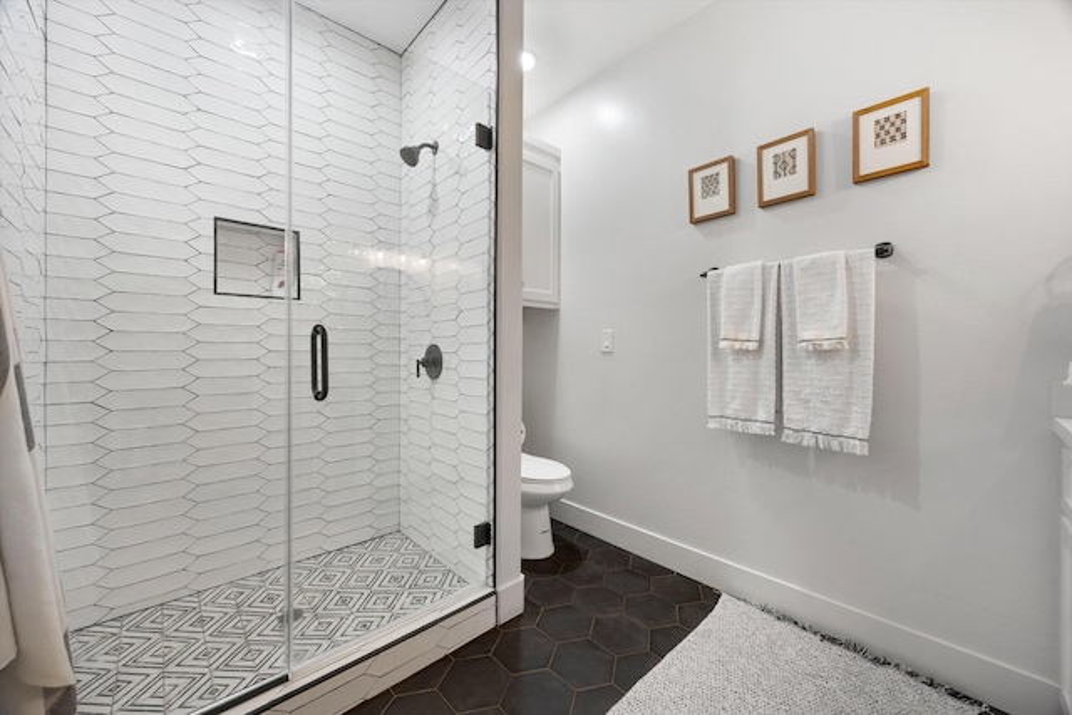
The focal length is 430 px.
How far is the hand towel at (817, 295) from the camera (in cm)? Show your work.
Edge pixels: (819, 253), (825, 351)
True size ≈ 34.6 cm
Size in pixels = sqrt((825 - 819)^2 + (351 - 253)^2) = 98 px
Depth = focal length * true size / size in pixels = 430 * 34.6 / 98 = 151.8 cm
